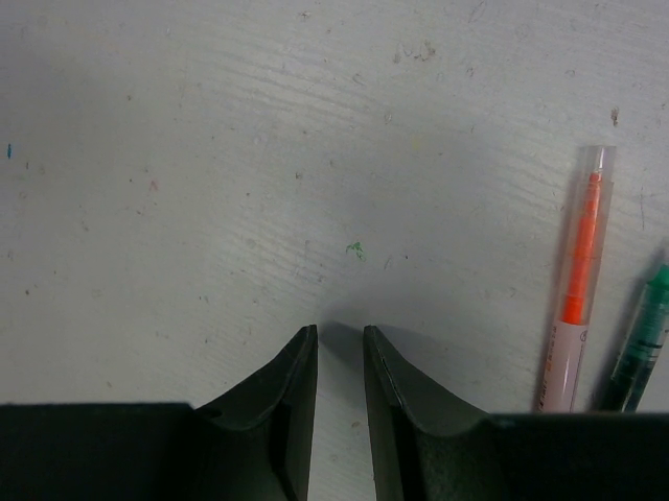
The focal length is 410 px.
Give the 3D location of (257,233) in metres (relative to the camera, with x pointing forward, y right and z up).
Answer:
(0.155, -0.032, 0.009)

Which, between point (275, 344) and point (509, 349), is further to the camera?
point (275, 344)

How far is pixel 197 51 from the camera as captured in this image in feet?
0.483

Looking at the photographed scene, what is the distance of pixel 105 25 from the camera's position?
154 mm

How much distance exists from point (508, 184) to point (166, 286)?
13.6 centimetres

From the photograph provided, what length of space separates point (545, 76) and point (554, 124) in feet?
0.048

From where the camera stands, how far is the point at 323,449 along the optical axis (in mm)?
165

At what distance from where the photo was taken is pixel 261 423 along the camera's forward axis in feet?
0.212

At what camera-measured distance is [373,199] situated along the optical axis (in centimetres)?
14.2

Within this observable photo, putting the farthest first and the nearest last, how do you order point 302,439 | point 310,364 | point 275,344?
point 275,344, point 310,364, point 302,439

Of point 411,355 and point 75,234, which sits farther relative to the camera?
point 75,234

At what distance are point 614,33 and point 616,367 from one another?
10.0 cm

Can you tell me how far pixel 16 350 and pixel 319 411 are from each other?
15.5cm

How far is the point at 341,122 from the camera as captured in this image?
139mm

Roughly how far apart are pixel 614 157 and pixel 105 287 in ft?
0.648

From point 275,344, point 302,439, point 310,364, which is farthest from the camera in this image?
point 275,344

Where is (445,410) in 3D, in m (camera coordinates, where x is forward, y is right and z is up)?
(0.076, 0.019, -0.028)

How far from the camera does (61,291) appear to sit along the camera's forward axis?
0.604 ft

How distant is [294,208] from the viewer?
149mm

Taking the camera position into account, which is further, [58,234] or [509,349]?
[58,234]

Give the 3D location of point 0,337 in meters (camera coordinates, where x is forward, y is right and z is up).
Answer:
(0.199, -0.167, -0.039)

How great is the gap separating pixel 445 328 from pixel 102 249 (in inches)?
5.68

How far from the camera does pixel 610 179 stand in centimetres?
12.3
